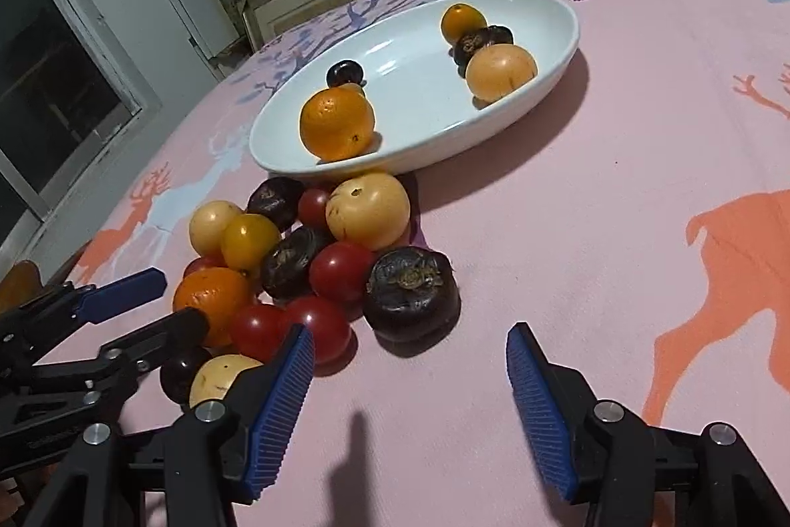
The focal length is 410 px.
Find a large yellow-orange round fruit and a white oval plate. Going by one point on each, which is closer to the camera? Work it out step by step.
Large yellow-orange round fruit: at (336, 120), depth: about 23.3 cm
White oval plate: at (422, 87), depth: about 29.9 cm
Depths: 23.3 < 29.9
Answer: large yellow-orange round fruit
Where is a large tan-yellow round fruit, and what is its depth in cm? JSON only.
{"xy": [207, 226], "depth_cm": 23.4}
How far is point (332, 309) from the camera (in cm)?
16.4
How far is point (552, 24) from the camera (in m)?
0.26
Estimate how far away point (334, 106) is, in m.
0.23
